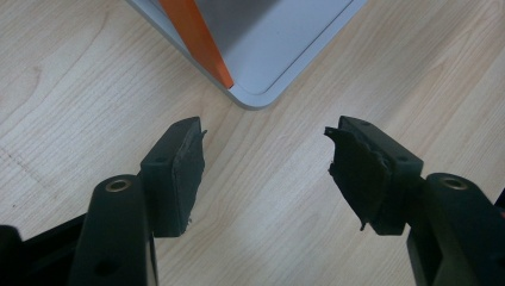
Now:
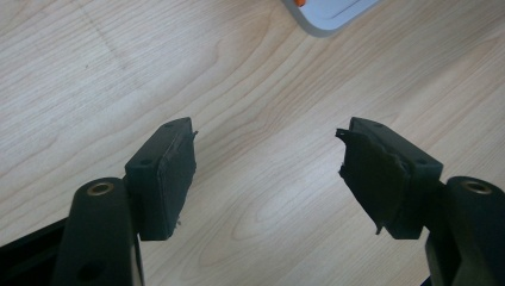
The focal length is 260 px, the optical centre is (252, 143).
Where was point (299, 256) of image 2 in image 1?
out of view
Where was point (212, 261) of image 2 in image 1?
out of view
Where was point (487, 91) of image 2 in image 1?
[443, 121]
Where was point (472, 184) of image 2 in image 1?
on the gripper
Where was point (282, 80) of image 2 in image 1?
[227, 166]
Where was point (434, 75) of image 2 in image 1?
[385, 119]
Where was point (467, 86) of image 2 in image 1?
[422, 121]
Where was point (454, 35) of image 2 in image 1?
[399, 71]
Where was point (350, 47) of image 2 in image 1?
[293, 112]
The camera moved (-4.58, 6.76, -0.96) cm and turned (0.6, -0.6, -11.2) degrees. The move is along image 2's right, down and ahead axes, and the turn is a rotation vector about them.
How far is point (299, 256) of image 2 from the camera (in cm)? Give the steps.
In image 1: out of view, so can't triangulate
Estimated depth ≈ 19.9 cm
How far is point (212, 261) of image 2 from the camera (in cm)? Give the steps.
In image 1: out of view, so can't triangulate
Estimated depth ≈ 18.7 cm
